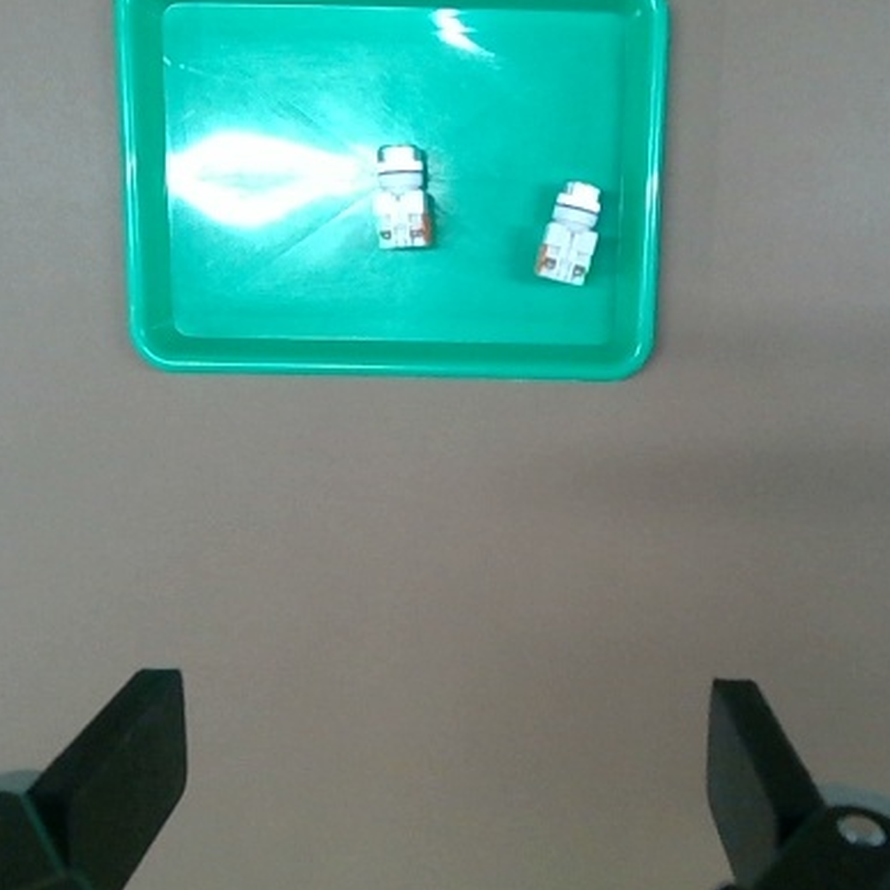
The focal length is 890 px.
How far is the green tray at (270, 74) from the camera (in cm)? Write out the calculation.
Actual size ~ 33.7 cm
Edge pixels: (124, 163), (659, 174)
Size in the image = sqrt((659 - 124)**2 + (174 - 163)**2) = 535 px
Distance = focal length * actual size / size in the image = 890 * 33.7 / 535 = 56.1 cm
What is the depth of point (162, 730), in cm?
14.3
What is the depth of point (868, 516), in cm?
62.2
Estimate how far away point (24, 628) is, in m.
0.629
